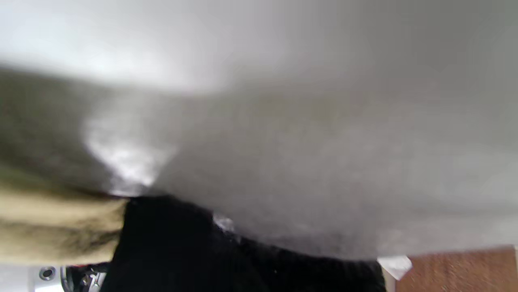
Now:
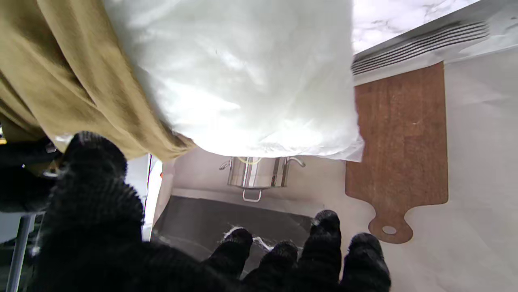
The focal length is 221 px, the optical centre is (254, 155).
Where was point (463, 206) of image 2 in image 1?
out of view
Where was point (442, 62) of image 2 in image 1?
[512, 246]
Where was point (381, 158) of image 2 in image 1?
out of view
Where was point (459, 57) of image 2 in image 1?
out of view
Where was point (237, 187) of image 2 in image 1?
out of view
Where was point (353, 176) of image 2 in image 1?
out of view
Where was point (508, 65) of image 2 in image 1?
out of view
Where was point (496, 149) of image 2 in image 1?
out of view
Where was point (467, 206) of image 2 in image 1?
out of view
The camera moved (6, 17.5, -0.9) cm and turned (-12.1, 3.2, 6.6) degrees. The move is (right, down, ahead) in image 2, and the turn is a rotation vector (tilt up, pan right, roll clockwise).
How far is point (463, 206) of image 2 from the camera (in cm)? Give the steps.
Match in image 1: out of view, so can't triangulate
Estimated depth ~ 31.7 cm
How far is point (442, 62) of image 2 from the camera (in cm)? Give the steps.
Match in image 1: (512, 246)
Lens distortion: too large to triangulate
Estimated depth ~ 36.8 cm
